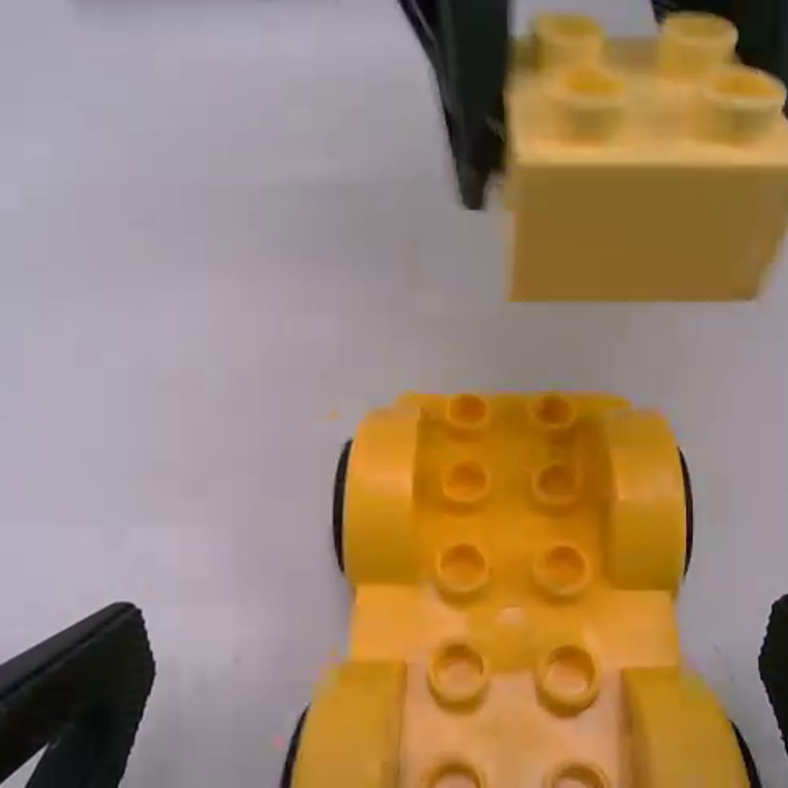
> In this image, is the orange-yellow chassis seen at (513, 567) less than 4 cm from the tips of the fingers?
Yes.
